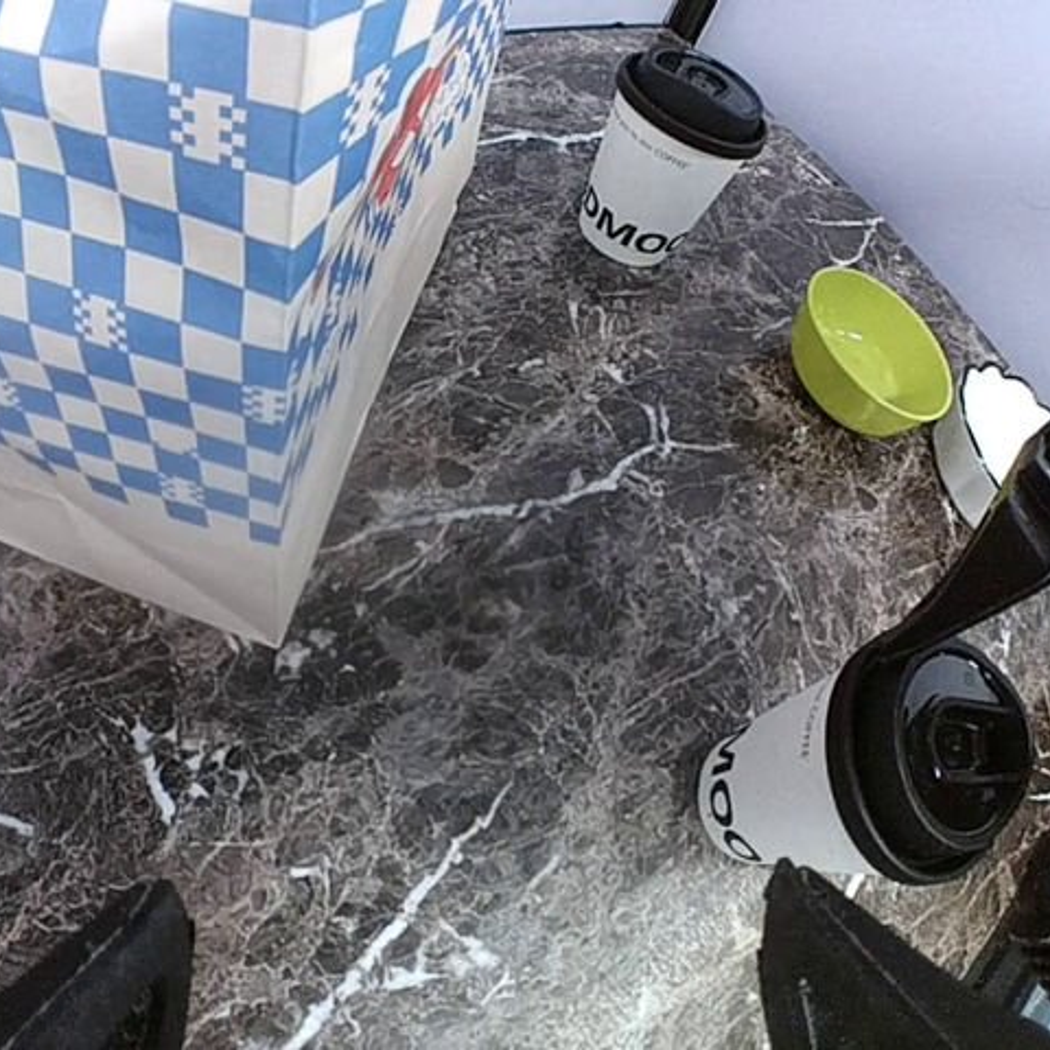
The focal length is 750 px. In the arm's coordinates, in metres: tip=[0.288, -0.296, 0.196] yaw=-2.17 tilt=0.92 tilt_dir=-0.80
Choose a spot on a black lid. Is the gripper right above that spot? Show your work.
Black lid: pixel (687, 92)
Going straight down, the gripper lands at: (348, 899)
Gap right in the image ≈ 0.130 m
Gap up in the image ≈ 0.344 m
Image right, in the arm's axes = (cos(yaw), sin(yaw)) = (cos(-2.17), sin(-2.17)) = (-0.564, -0.826)
Image up, in the arm's axes = (-sin(yaw), cos(yaw)) = (0.826, -0.564)
Move = gap right · image right + gap up · image up = 0.130 · (-0.564, -0.826) + 0.344 · (0.826, -0.564) = (0.211, -0.301) m
Goal = tip + move = (0.288, -0.296) + (0.211, -0.301) = (0.499, -0.597) m
Length of the move = √(0.211² + (-0.301)²) = 0.368 m
Lined up (within 0.02 m)? 0.368 ≥ 0.02, so no
